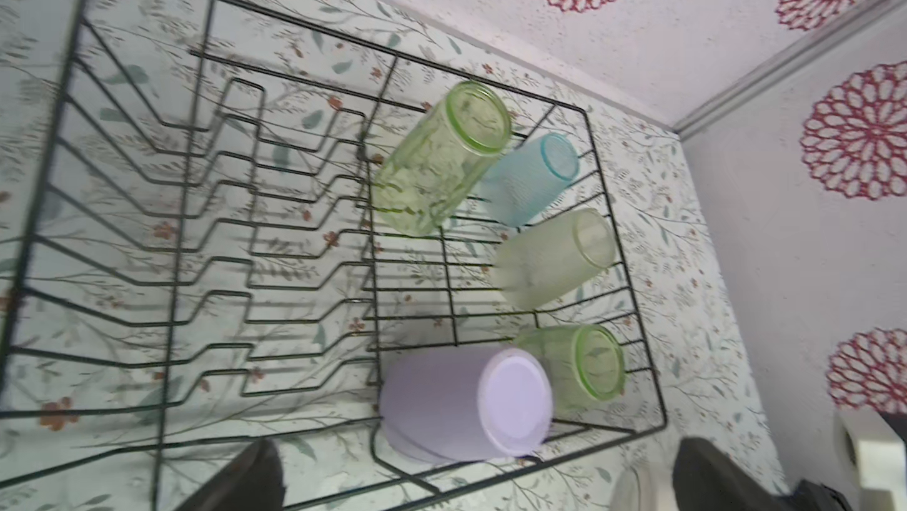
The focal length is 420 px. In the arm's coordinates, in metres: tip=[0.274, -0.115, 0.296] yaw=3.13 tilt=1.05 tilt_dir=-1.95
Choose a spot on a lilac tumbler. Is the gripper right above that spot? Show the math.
Lilac tumbler: pixel (465, 409)
Spot straight below the gripper: (265, 460)
Error right in the image ≈ 0.089 m
Error up in the image ≈ 0.026 m
Image right, in the arm's axes = (cos(yaw), sin(yaw)) = (cos(3.13), sin(3.13)) = (-1.000, 0.012)
Image up, in the arm's axes = (-sin(yaw), cos(yaw)) = (-0.012, -1.000)
Move = error right × image right + error up × image up = 0.089 × (-1.000, 0.012) + 0.026 × (-0.012, -1.000) = (-0.089, -0.025) m
Target = tip + move = (0.274, -0.115) + (-0.089, -0.025) = (0.185, -0.140) m
Distance to move = √((-0.089)² + (-0.025)²) = 0.092 m
Lined up (within 0.02 m)? 0.092 ≥ 0.02, so no
